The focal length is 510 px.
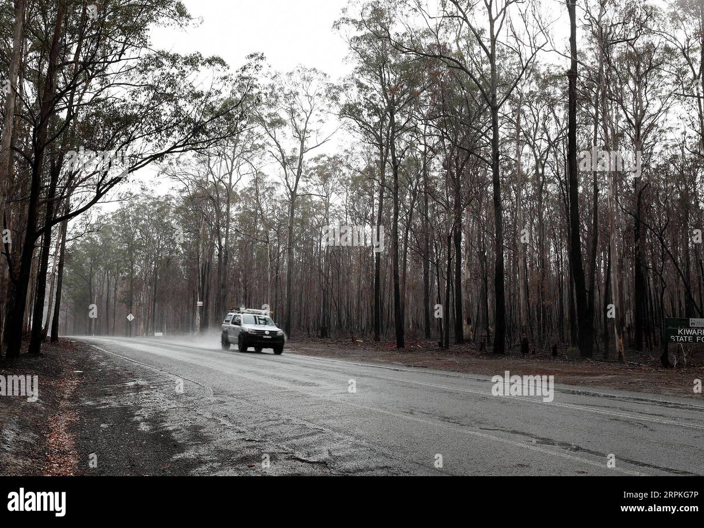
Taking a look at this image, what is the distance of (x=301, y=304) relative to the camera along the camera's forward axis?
60603 millimetres

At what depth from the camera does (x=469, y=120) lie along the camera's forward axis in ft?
90.7

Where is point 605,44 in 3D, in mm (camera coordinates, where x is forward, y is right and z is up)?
(21514, 10709, 9298)

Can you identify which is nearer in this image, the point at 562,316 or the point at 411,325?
the point at 562,316

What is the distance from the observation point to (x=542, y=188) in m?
39.2

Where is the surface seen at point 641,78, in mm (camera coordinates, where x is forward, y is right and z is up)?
(23744, 13513, 8678)

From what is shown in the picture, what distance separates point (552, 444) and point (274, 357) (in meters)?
16.3

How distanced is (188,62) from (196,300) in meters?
53.8

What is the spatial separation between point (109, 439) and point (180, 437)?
940 mm

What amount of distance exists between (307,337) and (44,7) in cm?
3154

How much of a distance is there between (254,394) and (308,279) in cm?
4995

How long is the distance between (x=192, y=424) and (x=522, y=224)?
3065cm

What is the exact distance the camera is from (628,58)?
2414cm

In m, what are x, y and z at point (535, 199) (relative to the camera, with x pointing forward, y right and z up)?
(40.54, 14.58, 5.13)

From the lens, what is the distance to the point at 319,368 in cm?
1556

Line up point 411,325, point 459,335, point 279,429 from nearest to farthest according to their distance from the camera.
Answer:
point 279,429 → point 459,335 → point 411,325

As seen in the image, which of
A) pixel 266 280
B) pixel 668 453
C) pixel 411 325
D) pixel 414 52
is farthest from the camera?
pixel 266 280

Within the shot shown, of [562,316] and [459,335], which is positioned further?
[562,316]

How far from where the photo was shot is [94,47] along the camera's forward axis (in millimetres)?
14090

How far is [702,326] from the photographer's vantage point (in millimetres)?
13922

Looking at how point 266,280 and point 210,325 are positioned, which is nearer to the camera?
point 210,325

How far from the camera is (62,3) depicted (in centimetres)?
1279
